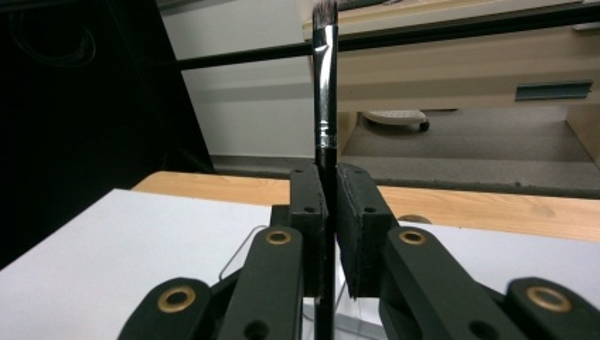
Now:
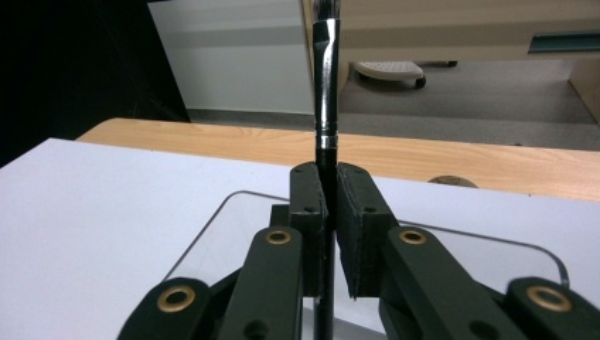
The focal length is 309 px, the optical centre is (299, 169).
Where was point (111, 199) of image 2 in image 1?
[165, 235]
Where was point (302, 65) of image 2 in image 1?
[313, 116]
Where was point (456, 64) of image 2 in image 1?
[457, 110]
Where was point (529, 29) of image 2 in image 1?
[513, 81]
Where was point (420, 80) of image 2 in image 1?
[424, 123]
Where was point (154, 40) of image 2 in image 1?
[185, 98]
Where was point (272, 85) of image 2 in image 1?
[286, 133]
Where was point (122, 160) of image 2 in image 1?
[171, 206]
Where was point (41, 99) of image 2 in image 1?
[89, 152]
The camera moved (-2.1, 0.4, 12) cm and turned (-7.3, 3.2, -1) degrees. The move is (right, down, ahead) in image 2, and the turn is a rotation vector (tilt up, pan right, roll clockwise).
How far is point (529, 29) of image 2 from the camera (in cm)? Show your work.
Same point in image 1: (513, 81)
Lens distortion: small
Corrected for the turn = (513, 81) rotated by (7.3, -3.2, 1) degrees = (499, 45)
Disparity in x = 499 - 529 = -30 px
Pixels from centre = 499 - 299 = 200 px
Depth = (focal length * move right - pixels from centre * move ahead) / disparity = (309 * (-2.1) - 200 * 12) / (-30) = (-648.9 - 2400) / (-30) = -3048.9 / (-30) = 101.6 cm
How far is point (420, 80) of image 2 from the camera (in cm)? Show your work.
Same point in image 1: (424, 123)
Lens distortion: small
Corrected for the turn = (424, 123) rotated by (7.3, -3.2, 1) degrees = (408, 85)
Disparity in x = 408 - 420 = -12 px
Pixels from centre = 408 - 299 = 109 px
Depth = (focal length * move right - pixels from centre * move ahead) / disparity = (309 * (-2.1) - 109 * 12) / (-12) = (-648.9 - 1308) / (-12) = -1956.9 / (-12) = 163.1 cm
